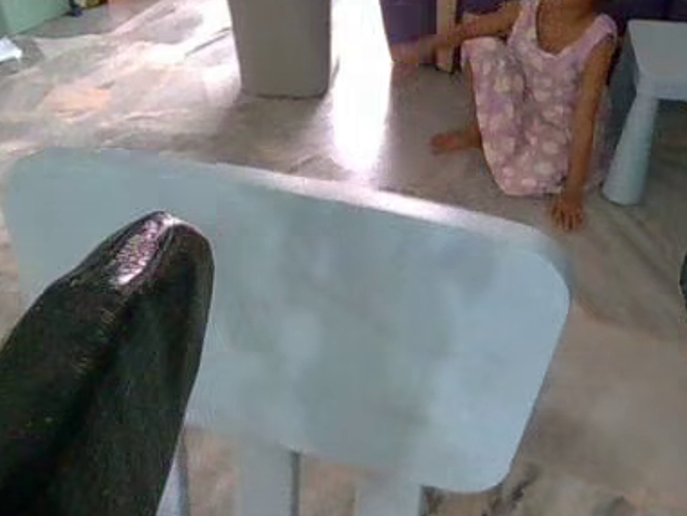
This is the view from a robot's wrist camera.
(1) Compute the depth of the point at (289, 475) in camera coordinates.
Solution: Estimated at 0.513 meters.
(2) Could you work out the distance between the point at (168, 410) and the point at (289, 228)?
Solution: Estimated: 0.332 meters.
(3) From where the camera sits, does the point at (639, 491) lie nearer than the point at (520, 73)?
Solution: Yes.
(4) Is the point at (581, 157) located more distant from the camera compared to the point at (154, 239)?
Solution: Yes.
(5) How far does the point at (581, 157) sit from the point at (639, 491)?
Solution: 0.634 meters or so.
